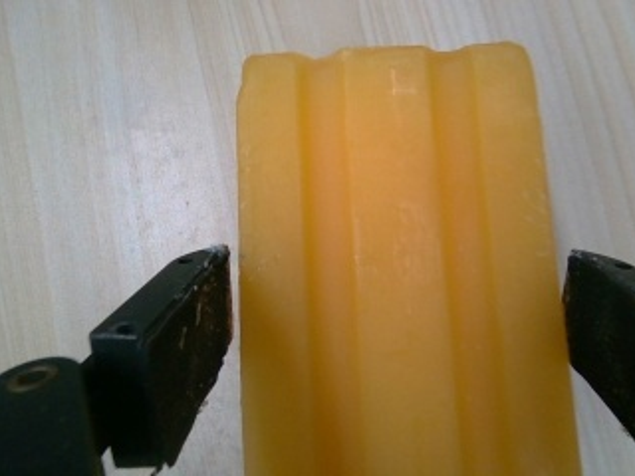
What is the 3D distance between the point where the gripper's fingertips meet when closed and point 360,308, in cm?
2.1

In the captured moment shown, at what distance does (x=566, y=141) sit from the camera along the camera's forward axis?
0.584 feet

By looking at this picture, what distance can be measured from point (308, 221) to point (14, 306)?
0.157 metres

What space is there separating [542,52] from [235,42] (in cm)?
13.8

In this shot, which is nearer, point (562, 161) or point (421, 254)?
point (421, 254)

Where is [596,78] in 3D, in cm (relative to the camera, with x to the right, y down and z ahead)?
(12.3, -7.1, 18.0)

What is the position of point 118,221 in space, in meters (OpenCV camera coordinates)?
(-0.085, -0.007, 0.192)

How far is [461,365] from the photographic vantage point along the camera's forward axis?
93 millimetres

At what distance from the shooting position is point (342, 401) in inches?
3.69

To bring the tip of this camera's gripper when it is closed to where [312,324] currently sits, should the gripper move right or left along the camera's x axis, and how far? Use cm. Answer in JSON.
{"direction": "left", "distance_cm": 1.9}

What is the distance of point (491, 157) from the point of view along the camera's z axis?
96 mm

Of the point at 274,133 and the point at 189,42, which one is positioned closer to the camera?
the point at 274,133

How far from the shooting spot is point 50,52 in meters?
0.205

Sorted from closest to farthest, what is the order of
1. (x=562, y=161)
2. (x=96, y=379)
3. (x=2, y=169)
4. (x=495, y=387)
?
(x=96, y=379), (x=495, y=387), (x=562, y=161), (x=2, y=169)

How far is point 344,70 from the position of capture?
0.336 feet

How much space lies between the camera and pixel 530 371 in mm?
91

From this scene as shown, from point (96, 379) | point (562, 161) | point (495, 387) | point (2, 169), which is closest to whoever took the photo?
point (96, 379)

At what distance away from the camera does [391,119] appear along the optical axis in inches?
3.92

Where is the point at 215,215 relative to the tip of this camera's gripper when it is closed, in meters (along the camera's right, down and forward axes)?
(-0.061, -0.016, 0.078)

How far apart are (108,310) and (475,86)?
0.545 feet

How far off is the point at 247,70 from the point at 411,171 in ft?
0.156

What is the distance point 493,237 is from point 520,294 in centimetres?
1.4

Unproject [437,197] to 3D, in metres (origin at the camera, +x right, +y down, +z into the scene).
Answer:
(0.028, -0.009, 0.097)

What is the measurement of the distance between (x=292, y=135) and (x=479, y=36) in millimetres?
133

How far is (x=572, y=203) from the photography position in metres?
0.175

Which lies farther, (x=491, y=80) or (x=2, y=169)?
(x=2, y=169)

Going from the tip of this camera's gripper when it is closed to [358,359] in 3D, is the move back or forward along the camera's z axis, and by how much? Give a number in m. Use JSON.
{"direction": "back", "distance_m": 0.018}
